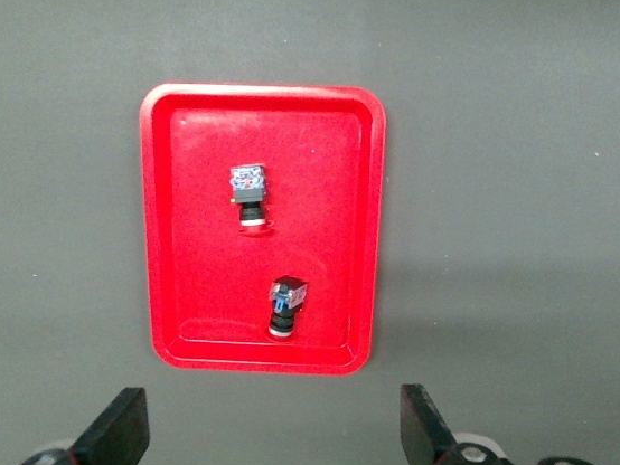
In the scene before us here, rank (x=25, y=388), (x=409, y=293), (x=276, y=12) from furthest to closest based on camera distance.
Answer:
1. (x=25, y=388)
2. (x=409, y=293)
3. (x=276, y=12)

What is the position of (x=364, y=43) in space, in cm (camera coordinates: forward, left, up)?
(48.0, -5.9, 20.6)

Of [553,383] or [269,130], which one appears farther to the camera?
[553,383]

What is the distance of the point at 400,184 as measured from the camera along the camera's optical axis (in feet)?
1.663

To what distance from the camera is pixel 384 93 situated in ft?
1.605

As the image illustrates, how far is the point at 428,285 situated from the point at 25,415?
22.30 inches

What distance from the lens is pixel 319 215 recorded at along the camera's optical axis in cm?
51.5

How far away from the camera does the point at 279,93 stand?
1.557 ft

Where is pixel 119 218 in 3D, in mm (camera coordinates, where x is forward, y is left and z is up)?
(521, 231, 17)

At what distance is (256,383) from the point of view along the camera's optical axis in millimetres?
557

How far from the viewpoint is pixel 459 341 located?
540mm

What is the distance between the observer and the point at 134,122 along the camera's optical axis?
500 mm

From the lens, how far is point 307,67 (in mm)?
486

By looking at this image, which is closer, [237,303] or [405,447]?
[405,447]

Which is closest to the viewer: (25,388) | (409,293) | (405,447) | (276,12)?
(405,447)

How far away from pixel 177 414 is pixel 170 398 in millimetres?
24

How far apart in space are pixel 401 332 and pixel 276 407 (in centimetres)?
19.1

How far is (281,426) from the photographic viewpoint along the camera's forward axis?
1.861ft

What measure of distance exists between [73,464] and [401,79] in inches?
18.61

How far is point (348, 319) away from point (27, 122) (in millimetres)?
447

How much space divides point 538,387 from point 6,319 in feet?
2.273

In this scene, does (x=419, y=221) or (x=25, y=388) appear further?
(x=25, y=388)

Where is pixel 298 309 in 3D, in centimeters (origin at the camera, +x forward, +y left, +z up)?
(52.6, 1.4, -9.4)
